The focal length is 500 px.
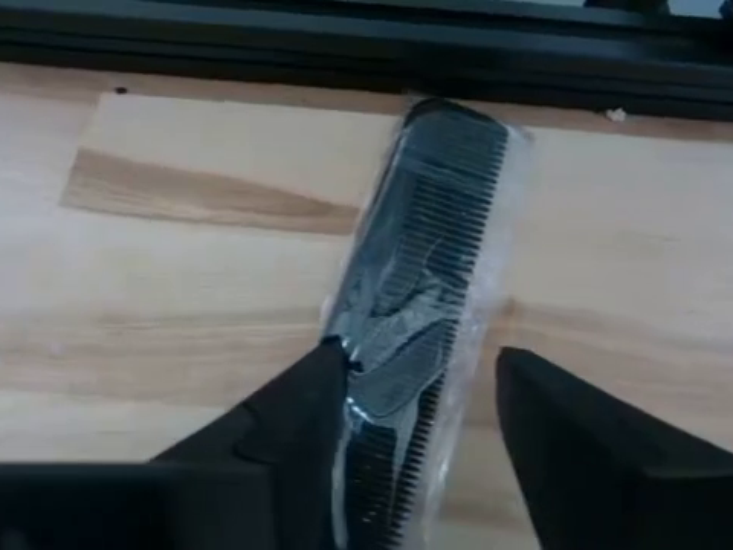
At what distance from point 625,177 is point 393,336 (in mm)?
82

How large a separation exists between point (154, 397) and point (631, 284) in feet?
0.391

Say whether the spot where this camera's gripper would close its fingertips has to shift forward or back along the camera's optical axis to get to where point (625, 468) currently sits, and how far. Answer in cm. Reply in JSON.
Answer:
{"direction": "back", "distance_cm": 5.0}

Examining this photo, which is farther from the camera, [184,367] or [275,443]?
[184,367]

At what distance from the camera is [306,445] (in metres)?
0.073

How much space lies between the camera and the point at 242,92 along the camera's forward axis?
0.147 m

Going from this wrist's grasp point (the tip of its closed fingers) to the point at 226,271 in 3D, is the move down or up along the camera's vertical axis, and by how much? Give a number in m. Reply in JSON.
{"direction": "up", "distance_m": 0.020}

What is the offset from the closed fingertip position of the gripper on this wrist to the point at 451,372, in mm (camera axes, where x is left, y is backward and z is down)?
(-8, -6, 3)

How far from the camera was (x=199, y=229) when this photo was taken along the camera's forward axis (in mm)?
129

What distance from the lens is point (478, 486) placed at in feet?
0.349

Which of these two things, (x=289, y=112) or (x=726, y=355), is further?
(x=289, y=112)

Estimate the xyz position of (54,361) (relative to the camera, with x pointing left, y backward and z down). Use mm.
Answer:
(73, -115, 20)

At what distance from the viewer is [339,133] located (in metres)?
0.142

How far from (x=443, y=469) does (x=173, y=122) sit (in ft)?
0.387

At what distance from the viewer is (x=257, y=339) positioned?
11.8 cm

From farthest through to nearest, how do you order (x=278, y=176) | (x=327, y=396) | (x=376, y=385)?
(x=278, y=176) → (x=376, y=385) → (x=327, y=396)

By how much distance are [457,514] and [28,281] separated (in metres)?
0.116

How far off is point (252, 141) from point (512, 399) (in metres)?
0.098

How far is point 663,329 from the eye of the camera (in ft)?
0.397

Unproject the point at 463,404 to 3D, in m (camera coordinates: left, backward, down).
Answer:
(-0.022, -0.112, 0.029)

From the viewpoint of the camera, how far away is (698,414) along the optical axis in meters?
0.113

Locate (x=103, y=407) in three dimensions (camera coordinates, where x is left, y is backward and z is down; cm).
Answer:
(5.9, -11.1, 3.0)

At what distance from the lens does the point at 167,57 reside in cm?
14.7

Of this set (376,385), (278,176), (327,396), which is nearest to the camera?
(327,396)

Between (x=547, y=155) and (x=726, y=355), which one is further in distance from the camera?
(x=547, y=155)

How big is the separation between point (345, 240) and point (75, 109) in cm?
9.0

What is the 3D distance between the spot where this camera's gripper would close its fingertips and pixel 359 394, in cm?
1.5
